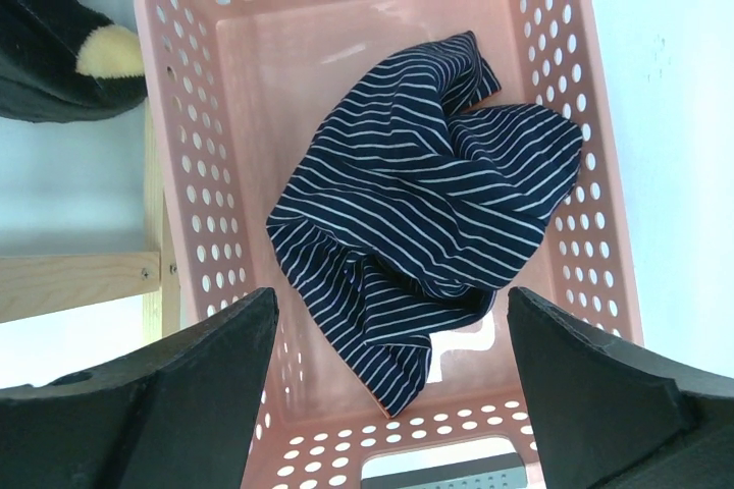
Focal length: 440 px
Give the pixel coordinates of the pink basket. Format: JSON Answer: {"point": [185, 153]}
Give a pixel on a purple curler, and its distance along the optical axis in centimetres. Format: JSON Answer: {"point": null, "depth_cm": null}
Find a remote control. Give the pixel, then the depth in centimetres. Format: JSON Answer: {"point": null, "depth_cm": null}
